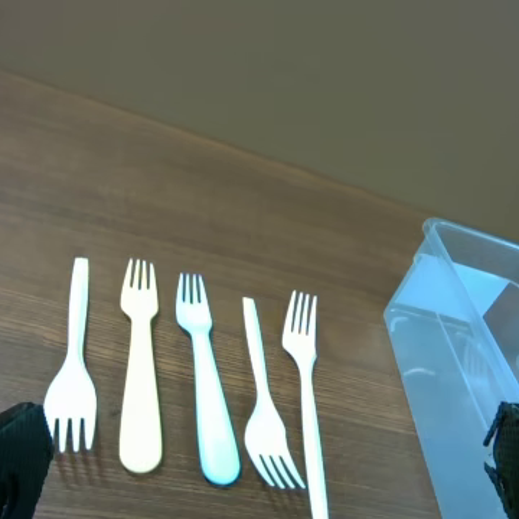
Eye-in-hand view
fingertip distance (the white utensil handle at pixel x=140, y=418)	7.5 inches
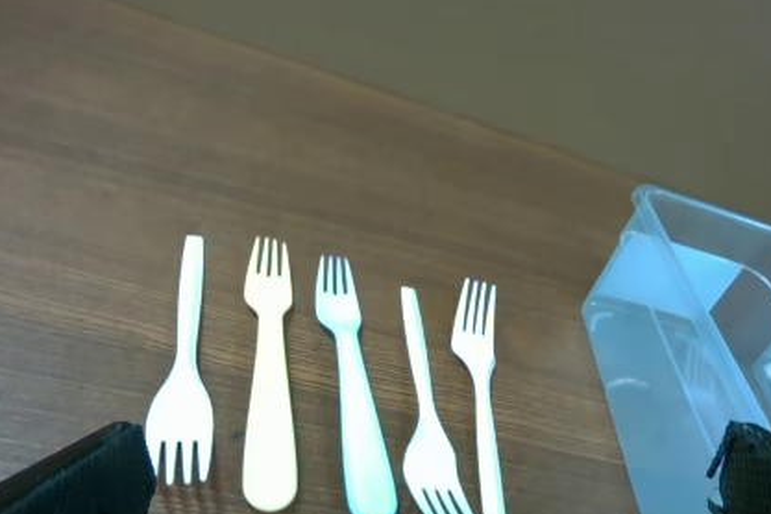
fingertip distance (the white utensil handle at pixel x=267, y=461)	7.3 inches
